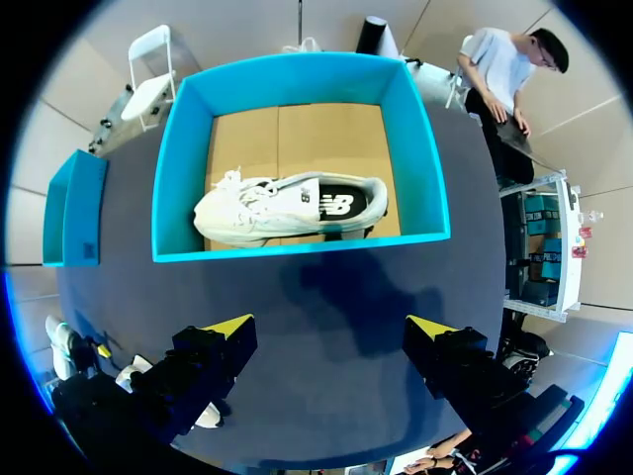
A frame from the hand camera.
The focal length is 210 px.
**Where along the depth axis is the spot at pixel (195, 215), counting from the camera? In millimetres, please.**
The depth is 297 millimetres.

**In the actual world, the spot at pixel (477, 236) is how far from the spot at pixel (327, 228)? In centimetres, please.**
Best guess: 35.6 centimetres.

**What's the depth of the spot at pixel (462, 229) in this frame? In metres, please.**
Roughly 0.379 metres.

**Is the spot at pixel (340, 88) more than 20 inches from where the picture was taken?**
no

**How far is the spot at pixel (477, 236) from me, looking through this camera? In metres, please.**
Roughly 0.383 metres from the viewpoint.

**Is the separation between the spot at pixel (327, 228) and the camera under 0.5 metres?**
yes

